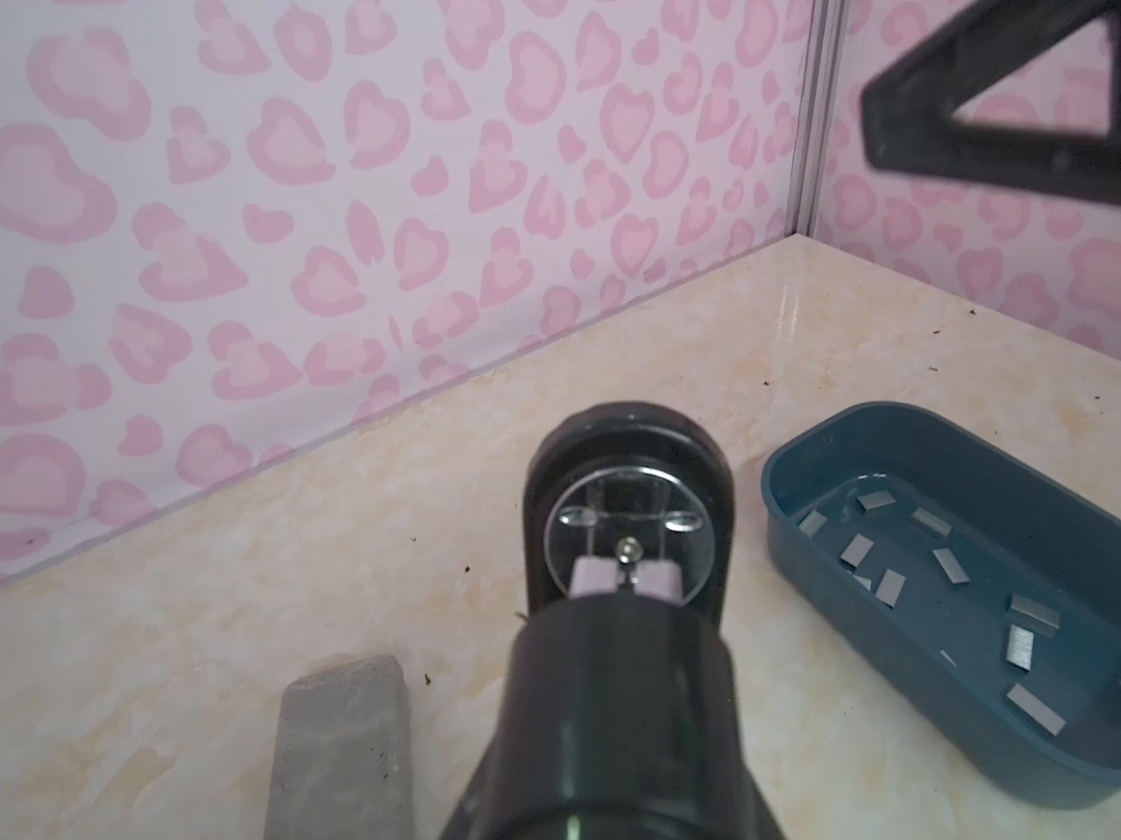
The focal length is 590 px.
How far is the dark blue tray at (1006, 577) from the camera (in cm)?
37.0
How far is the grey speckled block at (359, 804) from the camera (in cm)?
30.3
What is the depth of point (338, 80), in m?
0.475
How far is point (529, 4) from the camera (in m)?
0.534
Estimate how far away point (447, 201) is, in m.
0.567
